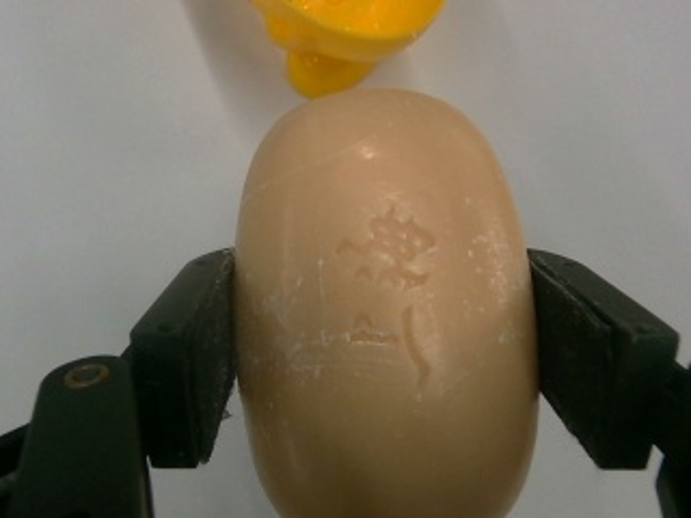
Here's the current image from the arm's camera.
Prompt: In three-dimensional space, how far apart are the bowl seen at (350, 33) and the spot at pixel (5, 301) in mm?
Response: 148

Prompt: How far away does the bowl seen at (350, 33) sit from the point where this was shot in mm?
Response: 132

Prompt: Judging from the image, how far is the spot at pixel (299, 232) from the spot at pixel (346, 350) in mm?
Response: 20

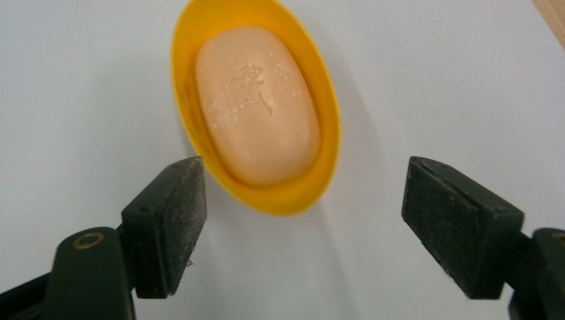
Prompt: In three-dimensional space, how far apart are the oval yellow plastic soap dish seen at (193, 40) and the spot at pixel (324, 238) in mm?
Response: 140

Prompt: How far away does the spot at pixel (547, 182) sit from the point where this was shot in mm?
Response: 188

Prompt: Judging from the image, how far is the spot at pixel (37, 50) from the spot at pixel (540, 79) in mm?
Response: 361

